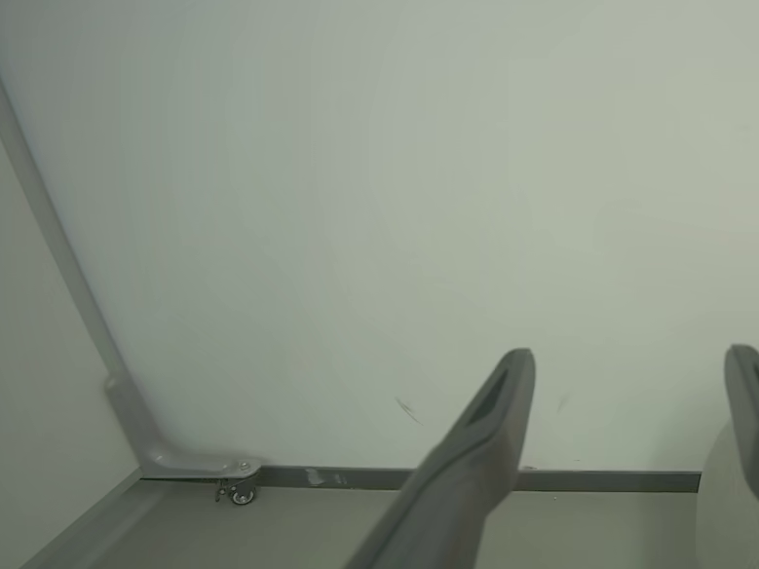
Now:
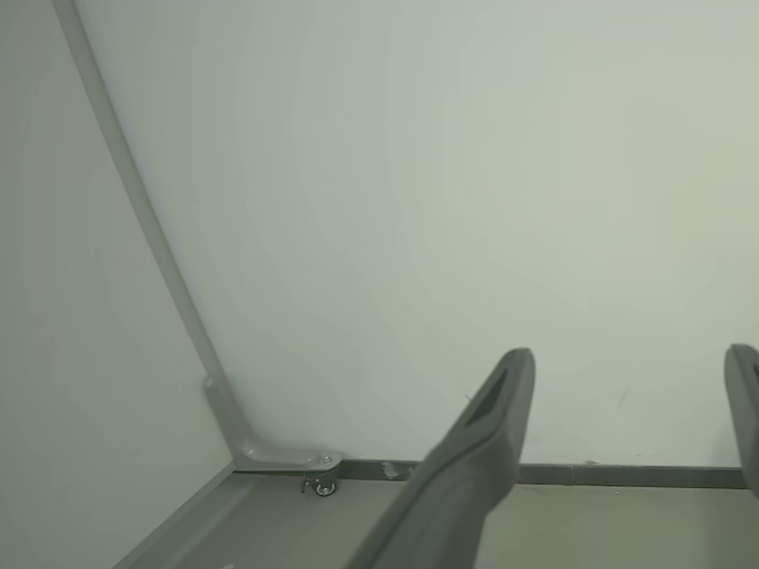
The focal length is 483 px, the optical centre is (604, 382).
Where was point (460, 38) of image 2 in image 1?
[390, 26]
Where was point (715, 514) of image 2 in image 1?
[653, 519]
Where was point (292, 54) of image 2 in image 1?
[206, 31]
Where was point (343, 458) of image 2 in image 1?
[263, 464]
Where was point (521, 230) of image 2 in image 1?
[456, 229]
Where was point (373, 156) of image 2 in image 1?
[295, 144]
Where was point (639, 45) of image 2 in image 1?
[578, 46]
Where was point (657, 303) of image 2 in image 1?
[596, 309]
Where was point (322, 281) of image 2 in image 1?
[238, 275]
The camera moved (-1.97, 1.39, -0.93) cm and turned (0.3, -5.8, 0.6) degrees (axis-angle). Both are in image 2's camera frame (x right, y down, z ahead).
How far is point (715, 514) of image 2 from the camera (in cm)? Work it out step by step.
Match in image 1: (653, 519)
Lens distortion: small
With the camera's turn undone = (653, 519) rotated by (-0.3, 5.8, -0.6) degrees = (705, 523)
Shift in x = 705 - 715 = -10 px
Pixels from centre = 705 - 604 = 101 px
Depth = (focal length * move right - pixels from centre * move ahead) / shift = (483 * (-1.97) - 101 * (-0.93)) / (-10) = (-951.51 - (-93.93)) / (-10) = -857.58 / (-10) = 85.8 cm
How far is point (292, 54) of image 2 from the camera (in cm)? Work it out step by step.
Match in image 1: (206, 31)
Lens distortion: too large to triangulate
Estimated depth: about 65.1 cm
